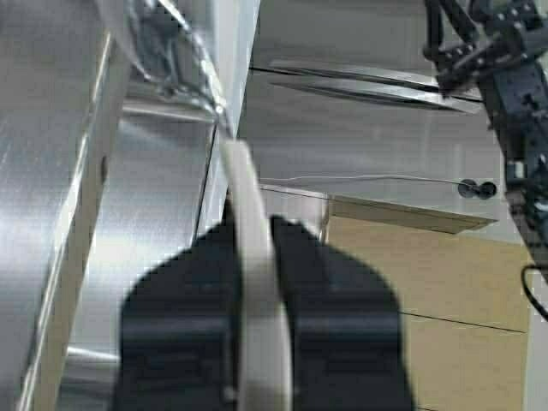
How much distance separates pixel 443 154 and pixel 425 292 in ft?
1.176

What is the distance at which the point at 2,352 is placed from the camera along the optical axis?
32.4 cm

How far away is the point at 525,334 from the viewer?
1422mm

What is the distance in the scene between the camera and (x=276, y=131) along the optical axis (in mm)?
1422

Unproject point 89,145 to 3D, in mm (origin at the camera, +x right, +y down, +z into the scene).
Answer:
(-116, -48, 354)

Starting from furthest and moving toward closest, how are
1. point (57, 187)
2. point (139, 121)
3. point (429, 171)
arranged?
point (429, 171)
point (139, 121)
point (57, 187)

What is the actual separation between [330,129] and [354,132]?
0.194 ft

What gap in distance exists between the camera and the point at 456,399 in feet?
4.606

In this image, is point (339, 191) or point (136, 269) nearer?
point (136, 269)

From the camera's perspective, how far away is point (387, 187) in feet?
4.478

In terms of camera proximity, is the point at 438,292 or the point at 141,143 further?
the point at 438,292

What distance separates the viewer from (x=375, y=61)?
1.420 metres

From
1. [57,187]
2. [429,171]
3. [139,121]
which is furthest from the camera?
[429,171]

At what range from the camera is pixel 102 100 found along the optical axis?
0.361 meters

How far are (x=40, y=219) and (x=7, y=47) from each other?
0.376 feet

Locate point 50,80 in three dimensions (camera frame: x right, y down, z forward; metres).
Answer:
(-0.142, -0.090, 0.359)

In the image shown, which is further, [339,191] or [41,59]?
[339,191]

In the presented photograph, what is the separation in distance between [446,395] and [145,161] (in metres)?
1.055

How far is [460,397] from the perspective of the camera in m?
1.404

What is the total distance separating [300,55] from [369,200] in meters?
0.403

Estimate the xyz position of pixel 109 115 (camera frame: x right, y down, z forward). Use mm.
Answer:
(-108, -71, 371)

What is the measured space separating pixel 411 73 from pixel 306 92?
0.863 ft

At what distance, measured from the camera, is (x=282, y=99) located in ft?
4.684
